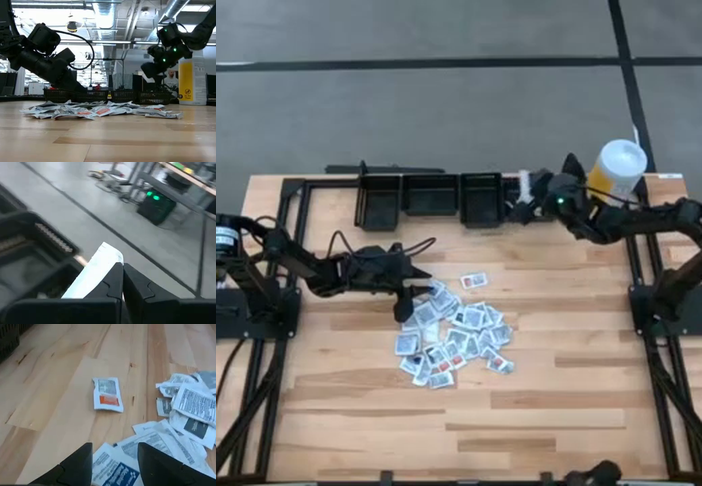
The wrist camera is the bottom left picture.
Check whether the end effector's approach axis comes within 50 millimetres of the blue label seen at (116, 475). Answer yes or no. Yes.
